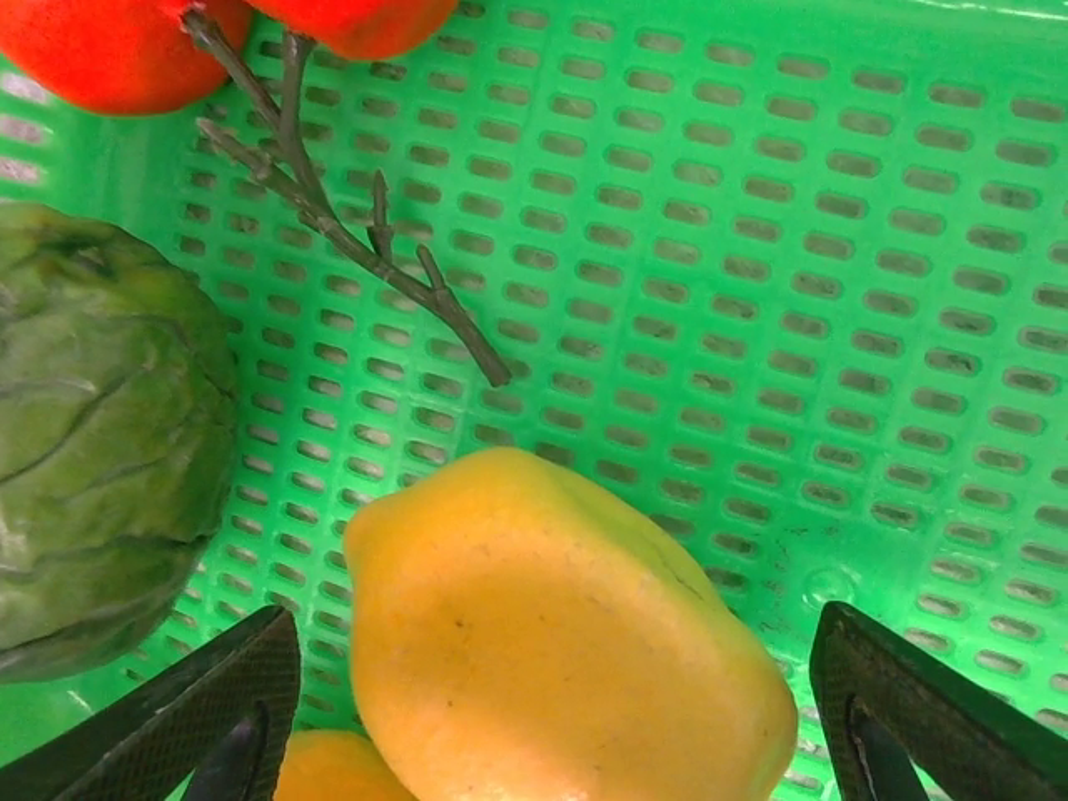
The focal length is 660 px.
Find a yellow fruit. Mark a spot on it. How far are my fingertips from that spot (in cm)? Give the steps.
Where the fingertips would meet: at (554, 639), depth ≈ 9.5 cm
Yellow fruit: at (551, 654), depth ≈ 8.1 cm
Ahead = object depth − fingertip depth = 8.1 − 9.5 = -1.4 cm
Right of the fingertips ≈ -0.1 cm
Down from the fingertips ≈ -0.3 cm
Distance = √(ahead² + right² + down²) = √((-1.4)² + (-0.1)² + (-0.3)²) = 1.4 cm
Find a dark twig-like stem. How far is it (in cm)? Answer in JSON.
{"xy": [302, 187], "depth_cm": 11.1}
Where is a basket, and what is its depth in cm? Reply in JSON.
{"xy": [755, 237], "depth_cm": 10.7}
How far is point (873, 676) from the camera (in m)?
0.076
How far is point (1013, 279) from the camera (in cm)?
10.0
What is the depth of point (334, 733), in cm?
12.3
